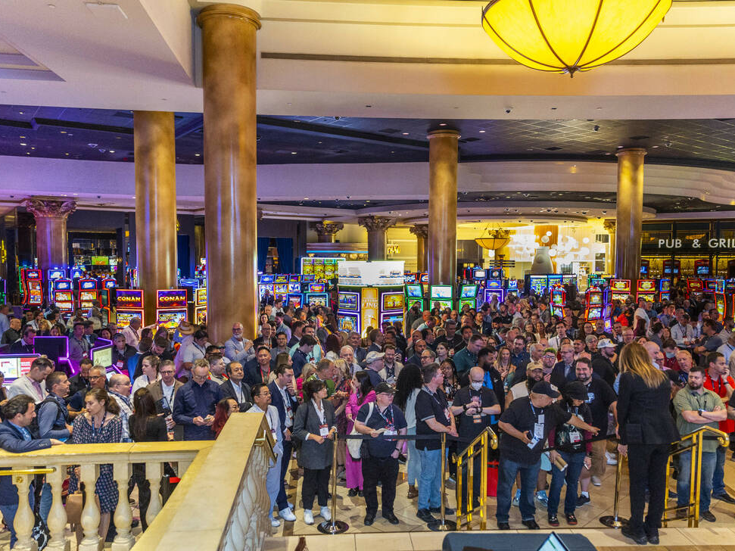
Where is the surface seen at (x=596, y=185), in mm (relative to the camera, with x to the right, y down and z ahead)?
(8013, -3160, 20669)

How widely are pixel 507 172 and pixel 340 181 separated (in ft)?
19.0

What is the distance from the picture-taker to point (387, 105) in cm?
962

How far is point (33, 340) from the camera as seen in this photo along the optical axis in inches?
323

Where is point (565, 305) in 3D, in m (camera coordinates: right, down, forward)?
(5.18, 0.78, 15.48)

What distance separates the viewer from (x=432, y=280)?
15918mm

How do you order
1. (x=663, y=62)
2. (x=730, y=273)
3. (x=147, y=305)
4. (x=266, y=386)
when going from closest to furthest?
(x=266, y=386) → (x=663, y=62) → (x=147, y=305) → (x=730, y=273)

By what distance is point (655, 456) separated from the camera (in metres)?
4.21

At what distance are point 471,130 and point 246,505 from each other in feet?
45.8

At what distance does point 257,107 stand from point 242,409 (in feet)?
21.0

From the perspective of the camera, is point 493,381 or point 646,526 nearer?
point 646,526

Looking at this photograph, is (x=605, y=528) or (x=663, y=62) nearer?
(x=605, y=528)

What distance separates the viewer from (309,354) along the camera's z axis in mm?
7914

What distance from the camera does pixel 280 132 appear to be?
51.9 ft

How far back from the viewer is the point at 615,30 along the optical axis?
4.46m

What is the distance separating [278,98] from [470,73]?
2952 mm

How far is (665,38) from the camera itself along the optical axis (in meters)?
8.46

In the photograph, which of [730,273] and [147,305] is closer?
[147,305]

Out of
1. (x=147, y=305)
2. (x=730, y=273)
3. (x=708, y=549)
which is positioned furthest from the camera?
(x=730, y=273)

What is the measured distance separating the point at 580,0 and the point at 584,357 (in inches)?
129

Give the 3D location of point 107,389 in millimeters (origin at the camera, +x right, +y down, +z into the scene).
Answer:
(-2377, 1044, 5583)

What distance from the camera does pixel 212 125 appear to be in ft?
25.5

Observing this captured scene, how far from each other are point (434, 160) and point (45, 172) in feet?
42.6
